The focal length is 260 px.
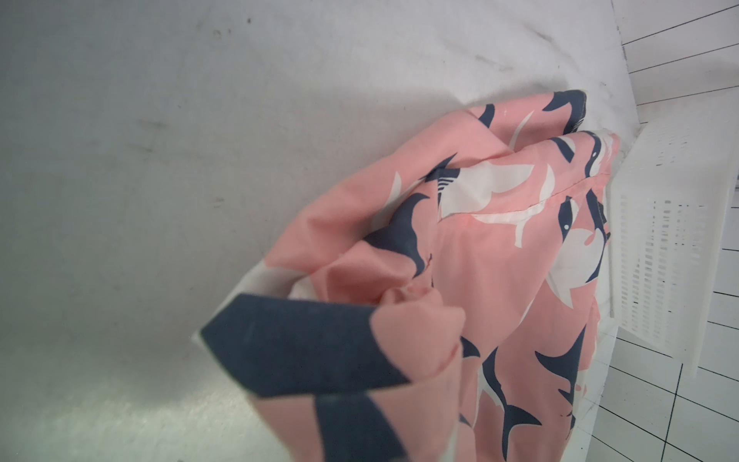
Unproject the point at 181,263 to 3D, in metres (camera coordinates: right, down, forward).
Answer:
(-0.067, 0.011, 0.088)

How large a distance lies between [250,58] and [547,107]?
186 mm

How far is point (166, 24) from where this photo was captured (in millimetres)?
78

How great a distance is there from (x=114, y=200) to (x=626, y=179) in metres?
0.512

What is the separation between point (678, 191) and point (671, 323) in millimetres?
193

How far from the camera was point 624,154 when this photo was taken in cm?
38.6

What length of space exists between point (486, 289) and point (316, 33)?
0.158 meters

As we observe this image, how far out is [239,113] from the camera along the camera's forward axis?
9.2 cm

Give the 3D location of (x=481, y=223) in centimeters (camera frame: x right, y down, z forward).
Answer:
(6.2, -0.4, 15.3)

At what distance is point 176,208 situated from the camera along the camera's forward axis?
0.280 ft

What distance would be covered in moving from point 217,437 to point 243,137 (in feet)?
0.362

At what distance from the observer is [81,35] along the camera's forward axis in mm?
69

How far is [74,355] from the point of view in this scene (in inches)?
3.00

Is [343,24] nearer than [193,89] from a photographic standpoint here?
No

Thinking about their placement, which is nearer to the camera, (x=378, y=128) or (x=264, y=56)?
(x=264, y=56)

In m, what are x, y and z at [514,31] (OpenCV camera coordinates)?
(0.097, -0.132, 0.183)

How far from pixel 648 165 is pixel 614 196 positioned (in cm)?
5.1

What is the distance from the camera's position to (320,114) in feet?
0.358

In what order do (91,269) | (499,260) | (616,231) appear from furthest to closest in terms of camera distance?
(616,231) → (499,260) → (91,269)

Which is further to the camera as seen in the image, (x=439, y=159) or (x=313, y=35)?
(x=439, y=159)

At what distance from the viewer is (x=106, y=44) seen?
7.2 cm

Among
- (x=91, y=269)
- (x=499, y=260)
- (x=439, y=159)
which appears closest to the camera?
(x=91, y=269)

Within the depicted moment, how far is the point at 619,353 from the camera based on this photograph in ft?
1.823
